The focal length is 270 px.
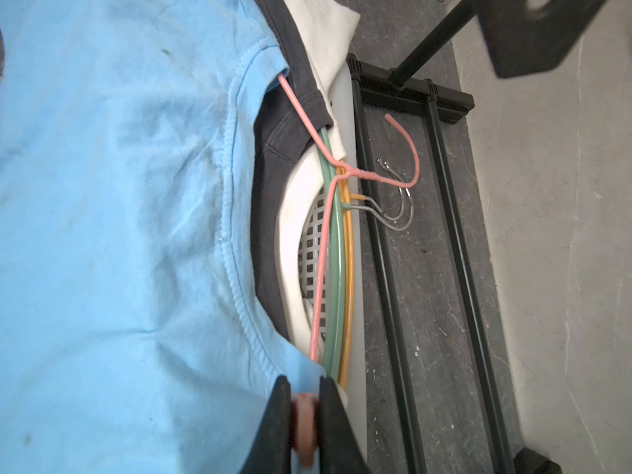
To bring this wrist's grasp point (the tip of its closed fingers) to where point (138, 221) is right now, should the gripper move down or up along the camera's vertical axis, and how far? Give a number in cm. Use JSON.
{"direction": "up", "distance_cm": 5.7}

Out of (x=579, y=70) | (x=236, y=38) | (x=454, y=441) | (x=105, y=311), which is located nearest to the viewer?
(x=105, y=311)

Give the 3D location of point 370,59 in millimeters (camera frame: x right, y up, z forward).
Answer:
(87, 265, 428)

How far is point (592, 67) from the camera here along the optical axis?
15.72 inches

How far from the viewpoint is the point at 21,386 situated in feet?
0.327

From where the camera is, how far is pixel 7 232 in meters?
0.114

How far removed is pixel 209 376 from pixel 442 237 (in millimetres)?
402

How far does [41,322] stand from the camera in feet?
0.341

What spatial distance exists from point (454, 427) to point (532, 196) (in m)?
0.366

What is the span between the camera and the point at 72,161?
11.5cm

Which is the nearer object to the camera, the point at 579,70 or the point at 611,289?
the point at 611,289

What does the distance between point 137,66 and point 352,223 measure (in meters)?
0.145

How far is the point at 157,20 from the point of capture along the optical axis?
13.3 centimetres

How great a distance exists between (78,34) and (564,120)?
23.24 inches

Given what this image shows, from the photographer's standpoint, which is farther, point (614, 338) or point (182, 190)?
point (614, 338)

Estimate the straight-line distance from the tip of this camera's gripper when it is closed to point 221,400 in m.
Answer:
0.043

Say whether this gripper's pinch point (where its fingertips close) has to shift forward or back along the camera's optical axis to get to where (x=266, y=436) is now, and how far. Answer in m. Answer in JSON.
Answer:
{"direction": "back", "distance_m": 0.035}

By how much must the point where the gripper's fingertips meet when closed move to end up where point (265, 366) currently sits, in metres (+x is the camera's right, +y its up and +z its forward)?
(-0.023, -0.008, 0.033)

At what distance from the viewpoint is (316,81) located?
19.4 centimetres

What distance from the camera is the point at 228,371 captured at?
0.117 m

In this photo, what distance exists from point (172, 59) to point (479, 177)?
0.565 m

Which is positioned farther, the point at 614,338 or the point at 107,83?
the point at 614,338

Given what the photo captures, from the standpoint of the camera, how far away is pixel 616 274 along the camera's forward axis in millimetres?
374

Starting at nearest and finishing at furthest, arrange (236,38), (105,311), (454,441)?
1. (105,311)
2. (236,38)
3. (454,441)

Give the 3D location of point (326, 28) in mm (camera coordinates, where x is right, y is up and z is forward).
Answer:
(9, 161, 220)

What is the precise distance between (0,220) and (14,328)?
0.048 metres

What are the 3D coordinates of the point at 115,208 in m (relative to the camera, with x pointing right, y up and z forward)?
(-0.083, 0.011, 0.108)
